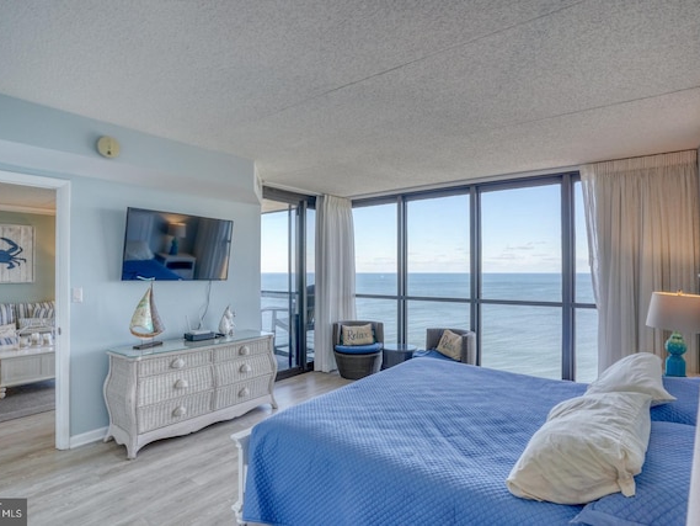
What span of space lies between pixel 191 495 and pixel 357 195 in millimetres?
4075

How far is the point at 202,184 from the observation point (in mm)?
3520

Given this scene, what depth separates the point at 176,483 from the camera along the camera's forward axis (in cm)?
253

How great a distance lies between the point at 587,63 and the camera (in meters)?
2.08

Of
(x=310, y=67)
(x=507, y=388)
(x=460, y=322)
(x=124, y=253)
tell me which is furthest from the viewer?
(x=460, y=322)

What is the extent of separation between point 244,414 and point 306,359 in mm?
1748

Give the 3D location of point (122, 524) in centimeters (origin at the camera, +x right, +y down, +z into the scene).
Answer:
(-121, 138, 211)

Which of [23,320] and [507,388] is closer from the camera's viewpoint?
[507,388]

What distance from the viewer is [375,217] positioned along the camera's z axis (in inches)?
229

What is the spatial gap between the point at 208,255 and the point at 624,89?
3.37 meters

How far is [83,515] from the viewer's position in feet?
7.14

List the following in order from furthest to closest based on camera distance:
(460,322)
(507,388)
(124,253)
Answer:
(460,322) > (124,253) > (507,388)

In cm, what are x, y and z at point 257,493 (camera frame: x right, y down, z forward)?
(-41, 103, 180)

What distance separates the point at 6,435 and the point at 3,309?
3.36 metres

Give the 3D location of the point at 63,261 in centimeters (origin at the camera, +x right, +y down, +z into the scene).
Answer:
(-219, -1, 302)

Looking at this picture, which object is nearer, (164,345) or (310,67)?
(310,67)

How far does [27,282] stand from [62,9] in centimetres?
606

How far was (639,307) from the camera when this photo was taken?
12.3 ft

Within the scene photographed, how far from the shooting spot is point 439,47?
1909 millimetres

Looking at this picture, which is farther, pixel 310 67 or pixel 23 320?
pixel 23 320

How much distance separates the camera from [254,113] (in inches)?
106

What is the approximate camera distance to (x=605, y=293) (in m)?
3.88

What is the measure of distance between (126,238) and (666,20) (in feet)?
11.6
